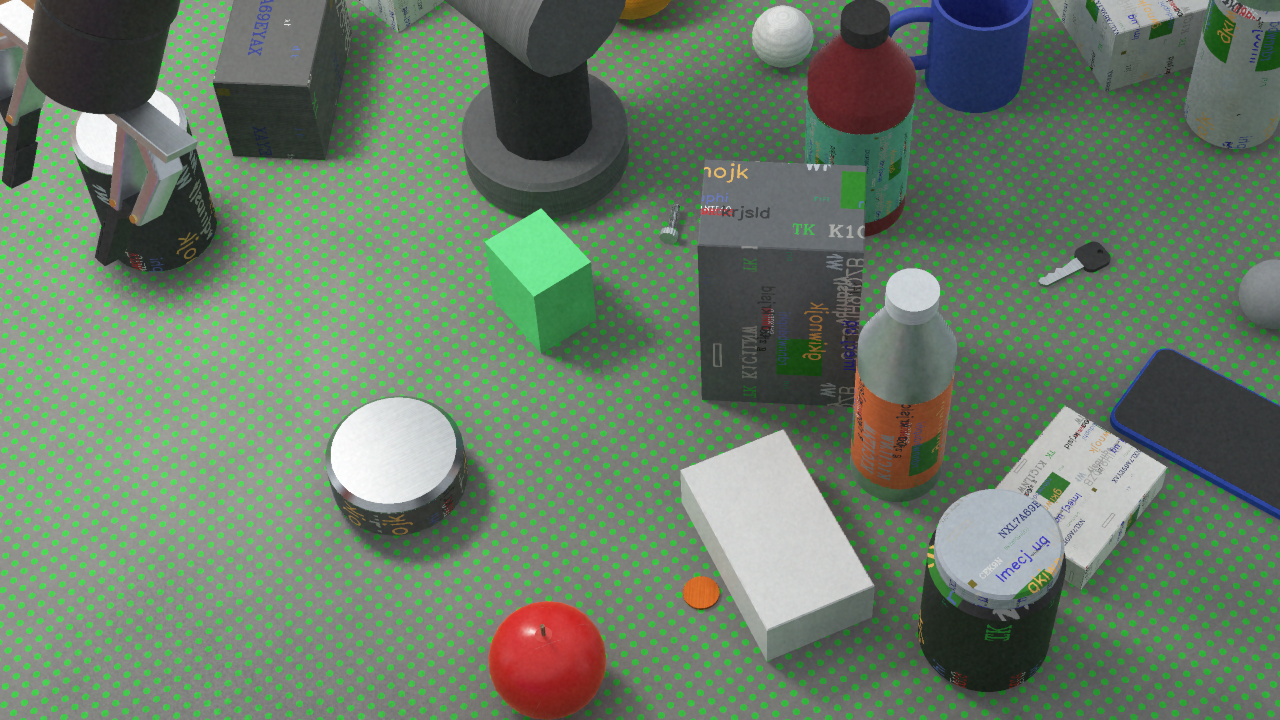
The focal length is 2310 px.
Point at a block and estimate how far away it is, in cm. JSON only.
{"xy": [541, 280], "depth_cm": 145.0}
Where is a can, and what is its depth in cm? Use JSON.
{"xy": [396, 465], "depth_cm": 140.8}
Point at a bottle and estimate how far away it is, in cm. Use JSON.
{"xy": [903, 391], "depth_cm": 132.1}
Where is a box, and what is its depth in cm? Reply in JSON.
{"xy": [780, 281], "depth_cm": 135.8}
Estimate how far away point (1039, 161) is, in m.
1.570
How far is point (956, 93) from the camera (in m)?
1.585
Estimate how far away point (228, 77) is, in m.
1.537
